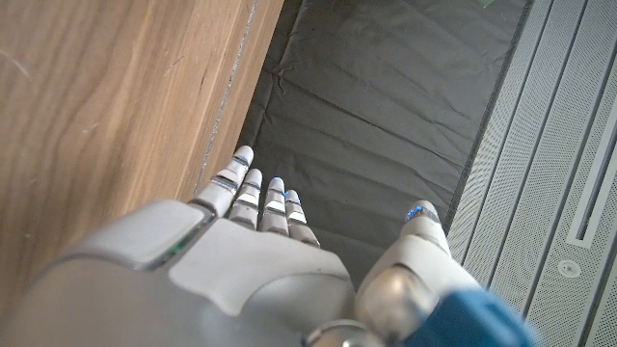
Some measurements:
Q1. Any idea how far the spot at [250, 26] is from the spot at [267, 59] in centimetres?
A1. Roughly 26.0 centimetres

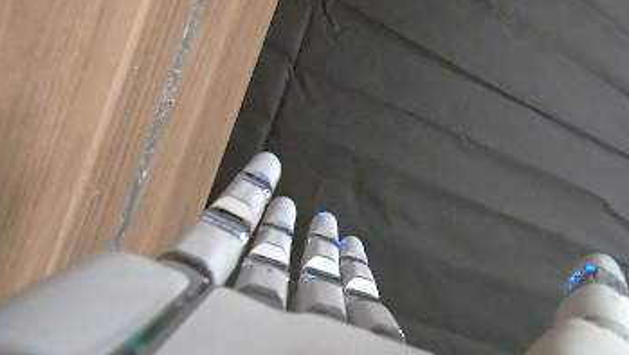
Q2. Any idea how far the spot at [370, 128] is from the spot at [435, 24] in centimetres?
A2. Roughly 18.2 centimetres

